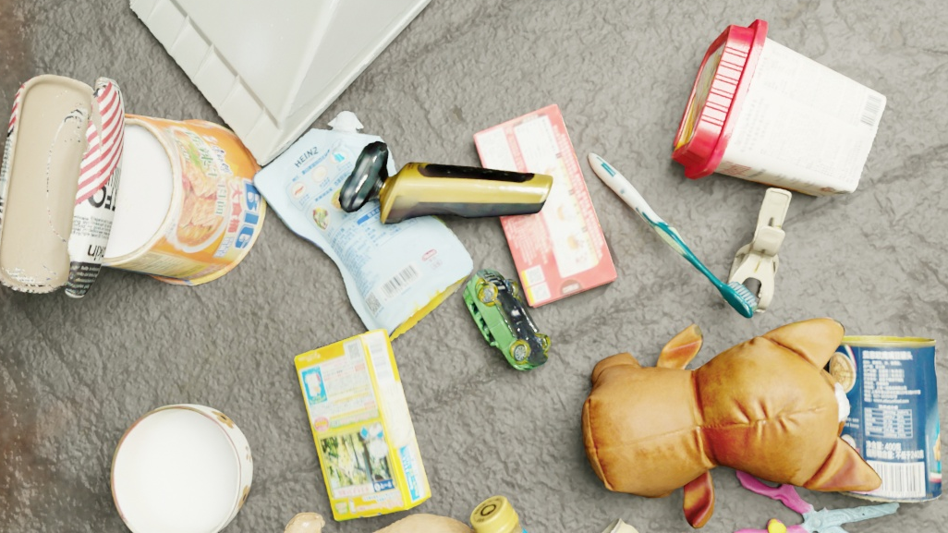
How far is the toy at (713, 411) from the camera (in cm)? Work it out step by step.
Endpoints: (584, 450), (843, 394)
Real size ≈ 19.3 cm
Size in pixels = √((843 - 584)² + (450 - 394)²) = 265 px
Focal length ≈ 850 px
Distance from the camera = focal length · real size / size in pixels = 850 · 19.3 / 265 = 61.9 cm
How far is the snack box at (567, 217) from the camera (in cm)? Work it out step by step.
Endpoints: (516, 117), (575, 294)
Real size ≈ 15.3 cm
Size in pixels = √((575 - 516)² + (294 - 117)²) = 187 px
Distance from the camera = focal length · real size / size in pixels = 850 · 15.3 / 187 = 69.5 cm
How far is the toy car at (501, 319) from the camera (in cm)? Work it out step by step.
Endpoints: (476, 272), (534, 368)
Real size ≈ 9.0 cm
Size in pixels = √((534 - 476)² + (368 - 272)²) = 112 px
Distance from the camera = focal length · real size / size in pixels = 850 · 9.0 / 112 = 68.3 cm
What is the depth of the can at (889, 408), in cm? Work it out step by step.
Endpoints: (885, 336), (894, 502)
Real size ≈ 12.1 cm
Size in pixels = √((894 - 885)² + (502 - 336)²) = 166 px
Distance from the camera = focal length · real size / size in pixels = 850 · 12.1 / 166 = 62.0 cm
